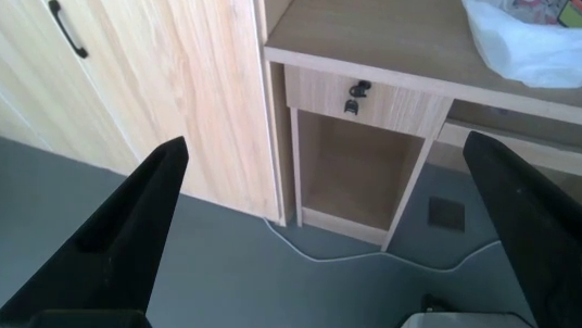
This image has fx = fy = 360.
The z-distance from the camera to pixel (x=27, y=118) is 1090 millimetres.
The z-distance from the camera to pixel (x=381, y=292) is 1027 millimetres.
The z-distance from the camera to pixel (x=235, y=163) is 901 millimetres.
